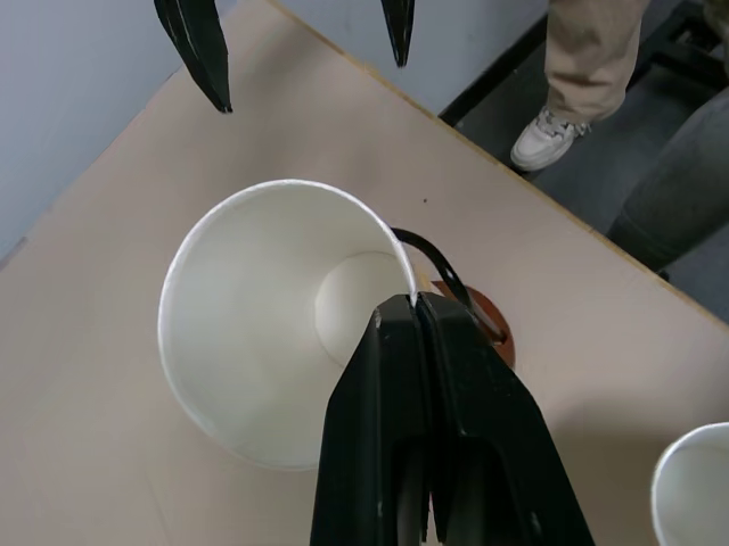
Q1. Let me know whether the point at (x=611, y=385) is farther from the camera than 0.63 metres.
A1. no

Q2. Can you see whether the point at (x=326, y=79) or the point at (x=654, y=58) is farther from the camera? Tell me briefly.
A2. My answer is the point at (x=654, y=58).

Q3. Depth reading at the point at (x=275, y=339)? Tell me briefly.
A3. That's 0.154 metres.

Q4. which one is more distant the point at (x=334, y=55) or the point at (x=622, y=43)
Tell me briefly.
A4. The farther one is the point at (x=622, y=43).

Q5. Let me check the distance from the point at (x=611, y=385) to the point at (x=654, y=58). Tell me briefly.
A5. Looks like 0.989 metres.

